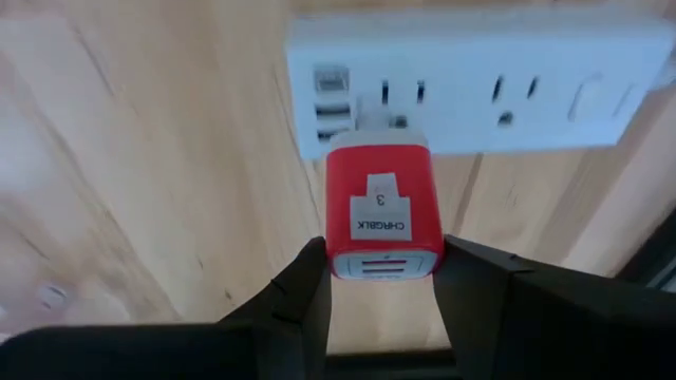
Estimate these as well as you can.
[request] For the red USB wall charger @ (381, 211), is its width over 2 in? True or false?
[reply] False.
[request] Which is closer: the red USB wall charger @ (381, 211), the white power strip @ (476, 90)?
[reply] The red USB wall charger is nearer.
